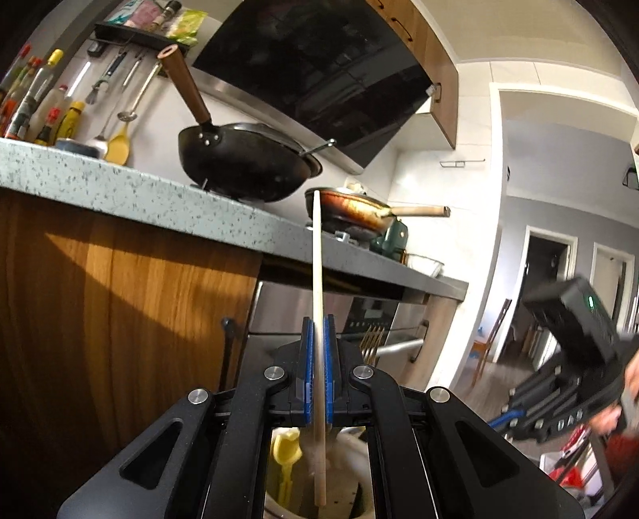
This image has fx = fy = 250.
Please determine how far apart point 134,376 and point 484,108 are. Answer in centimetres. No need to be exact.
My estimate is 178 cm.
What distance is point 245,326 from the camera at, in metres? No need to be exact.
The camera is 0.32 m from point 245,326.
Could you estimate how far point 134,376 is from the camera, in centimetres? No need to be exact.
Looks like 21 cm.
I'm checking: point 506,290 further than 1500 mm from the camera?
yes
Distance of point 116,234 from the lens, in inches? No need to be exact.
7 in, roughly.
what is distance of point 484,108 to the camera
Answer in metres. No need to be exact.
About 1.01 m.
